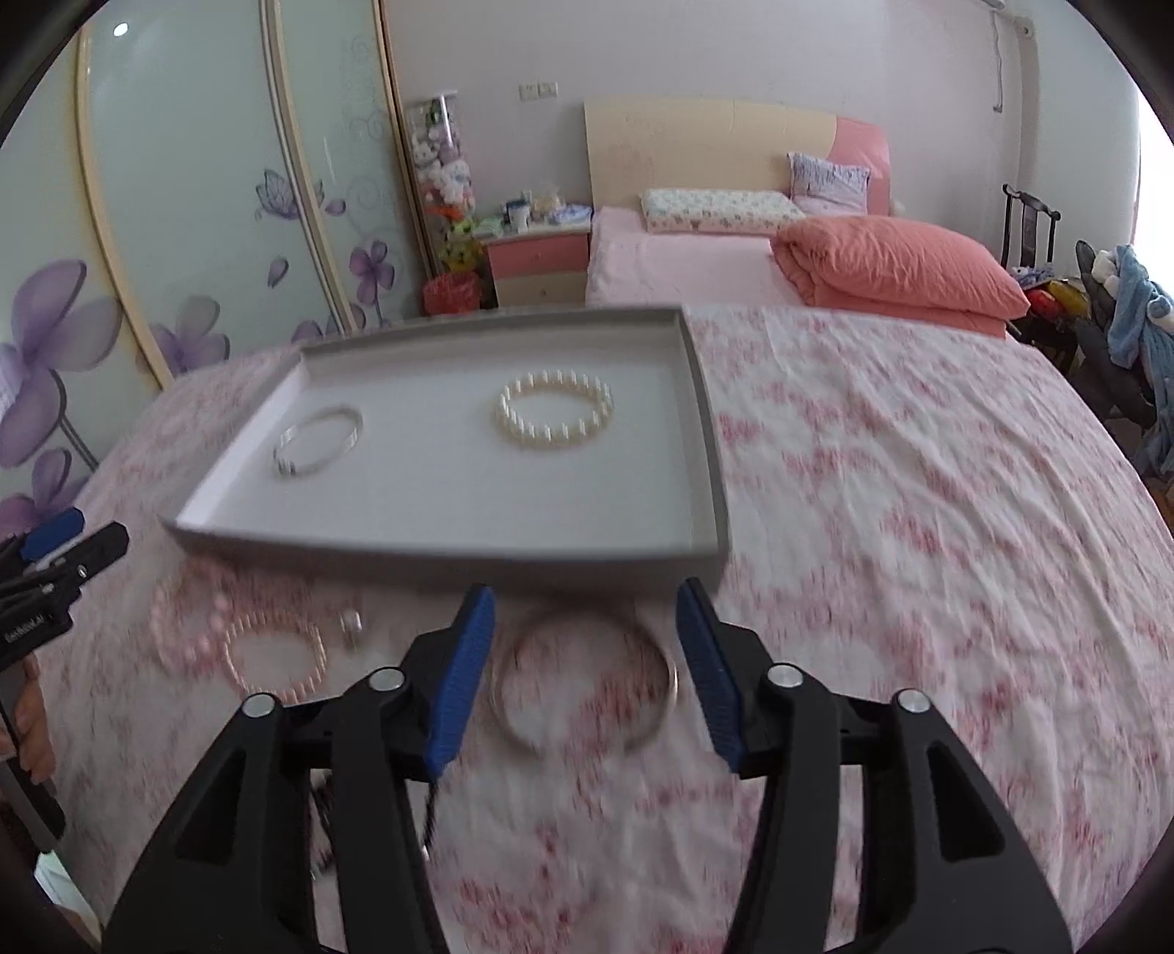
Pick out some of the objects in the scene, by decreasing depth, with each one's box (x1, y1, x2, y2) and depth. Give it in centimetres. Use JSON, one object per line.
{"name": "red plastic bag", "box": [423, 272, 481, 316], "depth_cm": 178.7}
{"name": "white floral pillow", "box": [789, 152, 871, 216], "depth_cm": 151.5}
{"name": "white floral pillow", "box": [642, 189, 805, 236], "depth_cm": 141.6}
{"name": "pink bed", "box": [586, 207, 803, 305], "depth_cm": 129.7}
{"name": "pink folded quilt", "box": [772, 216, 1029, 336], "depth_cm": 81.2}
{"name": "silver bracelet", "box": [273, 406, 363, 478], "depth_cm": 25.8}
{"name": "white pearl bracelet", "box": [494, 369, 614, 448], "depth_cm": 25.2}
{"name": "white tray", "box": [164, 308, 729, 593], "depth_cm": 23.3}
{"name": "small silver ring", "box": [489, 605, 679, 757], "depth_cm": 17.0}

